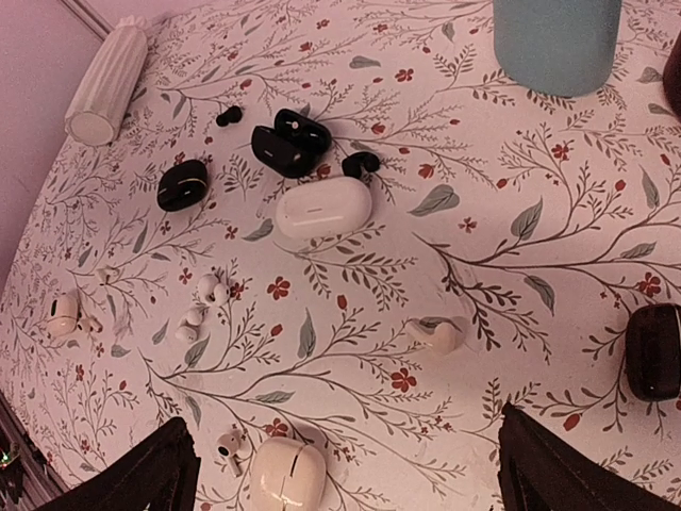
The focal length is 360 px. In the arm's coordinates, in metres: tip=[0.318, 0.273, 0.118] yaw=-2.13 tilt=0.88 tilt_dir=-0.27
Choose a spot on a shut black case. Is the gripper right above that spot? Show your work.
Shut black case: pixel (182, 184)
Going straight down, the gripper lands at: (411, 414)
Error right in the image ≈ -0.174 m
Error up in the image ≈ 0.181 m
Image right, in the arm's axes = (cos(yaw), sin(yaw)) = (cos(-2.13), sin(-2.13)) = (-0.531, -0.848)
Image up, in the arm's axes = (-sin(yaw), cos(yaw)) = (0.848, -0.531)
Move = error right × image right + error up × image up = -0.174 × (-0.531, -0.848) + 0.181 × (0.848, -0.531) = (0.246, 0.051) m
Goal = tip + move = (0.318, 0.273) + (0.246, 0.051) = (0.564, 0.324) m
Distance to move = √(0.246² + 0.051²) = 0.251 m
Lined up (within 0.02 m)? 0.251 ≥ 0.02, so no
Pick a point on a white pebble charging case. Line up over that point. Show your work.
White pebble charging case: pixel (325, 208)
Going straight down, the gripper lands at: (411, 414)
Error right in the image ≈ -0.040 m
Error up in the image ≈ 0.127 m
Image right, in the arm's axes = (cos(yaw), sin(yaw)) = (cos(-2.13), sin(-2.13)) = (-0.531, -0.848)
Image up, in the arm's axes = (-sin(yaw), cos(yaw)) = (0.848, -0.531)
Move = error right × image right + error up × image up = -0.040 × (-0.531, -0.848) + 0.127 × (0.848, -0.531) = (0.129, -0.034) m
Goal = tip + move = (0.318, 0.273) + (0.129, -0.034) = (0.447, 0.239) m
Distance to move = √(0.129² + (-0.034)²) = 0.133 m
Already lined up (within 0.02 m)? 0.133 ≥ 0.02, so no
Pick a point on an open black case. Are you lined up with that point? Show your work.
Open black case: pixel (289, 142)
Going straight down, the gripper lands at: (411, 414)
Error right in the image ≈ -0.069 m
Error up in the image ≈ 0.191 m
Image right, in the arm's axes = (cos(yaw), sin(yaw)) = (cos(-2.13), sin(-2.13)) = (-0.531, -0.848)
Image up, in the arm's axes = (-sin(yaw), cos(yaw)) = (0.848, -0.531)
Move = error right × image right + error up × image up = -0.069 × (-0.531, -0.848) + 0.191 × (0.848, -0.531) = (0.199, -0.043) m
Goal = tip + move = (0.318, 0.273) + (0.199, -0.043) = (0.517, 0.230) m
Distance to move = √(0.199² + (-0.043)²) = 0.204 m
Lined up (within 0.02 m)? 0.204 ≥ 0.02, so no
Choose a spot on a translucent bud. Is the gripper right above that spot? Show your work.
Translucent bud: pixel (436, 335)
Going straight down, the gripper lands at: (411, 414)
Error right in the image ≈ 0.019 m
Error up in the image ≈ 0.043 m
Image right, in the arm's axes = (cos(yaw), sin(yaw)) = (cos(-2.13), sin(-2.13)) = (-0.531, -0.848)
Image up, in the arm's axes = (-sin(yaw), cos(yaw)) = (0.848, -0.531)
Move = error right × image right + error up × image up = 0.019 × (-0.531, -0.848) + 0.043 × (0.848, -0.531) = (0.026, -0.039) m
Goal = tip + move = (0.318, 0.273) + (0.026, -0.039) = (0.344, 0.234) m
Distance to move = √(0.026² + (-0.039)²) = 0.047 m
Lined up (within 0.02 m)? 0.047 ≥ 0.02, so no
